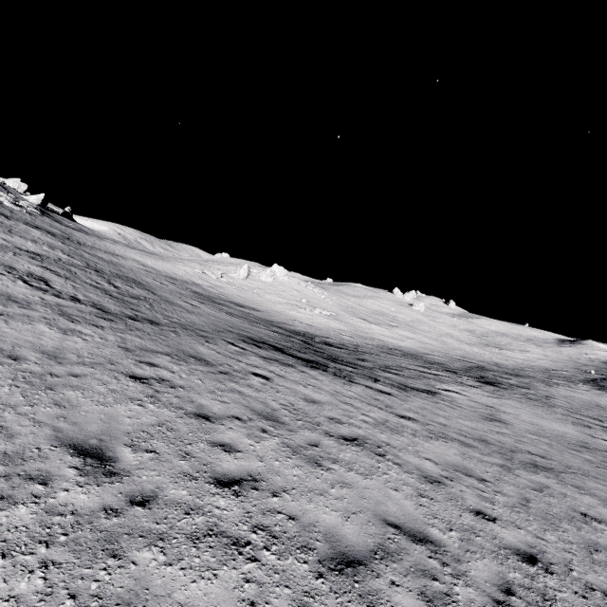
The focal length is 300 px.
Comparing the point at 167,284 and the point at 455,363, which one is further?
the point at 455,363

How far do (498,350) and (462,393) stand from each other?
49.0 m

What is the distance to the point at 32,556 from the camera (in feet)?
10.8

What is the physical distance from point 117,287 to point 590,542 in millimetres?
21123

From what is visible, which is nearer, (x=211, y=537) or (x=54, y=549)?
(x=54, y=549)

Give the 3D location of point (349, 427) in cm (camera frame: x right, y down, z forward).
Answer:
(139, 375, 919)

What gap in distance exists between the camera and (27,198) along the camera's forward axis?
44.2m

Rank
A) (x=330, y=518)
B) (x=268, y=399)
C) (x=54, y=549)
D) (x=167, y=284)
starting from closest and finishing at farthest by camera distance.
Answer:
(x=54, y=549) → (x=330, y=518) → (x=268, y=399) → (x=167, y=284)

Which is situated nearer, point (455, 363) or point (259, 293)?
point (455, 363)

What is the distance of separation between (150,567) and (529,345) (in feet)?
288

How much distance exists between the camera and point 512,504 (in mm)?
7566

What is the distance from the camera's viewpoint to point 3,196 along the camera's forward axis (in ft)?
115

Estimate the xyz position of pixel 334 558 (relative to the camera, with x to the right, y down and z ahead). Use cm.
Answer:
(45, 372, 443)

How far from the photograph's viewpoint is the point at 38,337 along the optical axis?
8266 mm

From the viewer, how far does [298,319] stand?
35938 mm

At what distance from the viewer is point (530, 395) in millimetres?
25906

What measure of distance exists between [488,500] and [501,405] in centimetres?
1441

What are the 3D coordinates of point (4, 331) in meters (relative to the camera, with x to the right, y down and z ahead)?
(-7.83, 0.73, 7.94)

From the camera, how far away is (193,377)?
8.99 meters

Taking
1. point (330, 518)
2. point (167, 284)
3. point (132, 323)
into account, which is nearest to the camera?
point (330, 518)

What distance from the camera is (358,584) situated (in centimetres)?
413

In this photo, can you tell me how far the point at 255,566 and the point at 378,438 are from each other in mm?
5871

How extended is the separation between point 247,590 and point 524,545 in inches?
230
